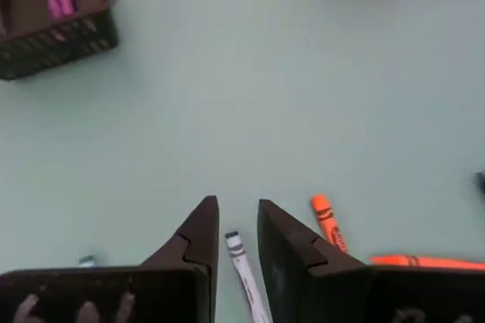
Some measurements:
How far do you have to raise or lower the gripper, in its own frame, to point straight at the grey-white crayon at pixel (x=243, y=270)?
Go 5.8 cm down.
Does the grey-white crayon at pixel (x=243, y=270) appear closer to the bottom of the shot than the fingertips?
Yes.
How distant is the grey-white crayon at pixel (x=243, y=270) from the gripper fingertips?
It measures 6.8 cm.
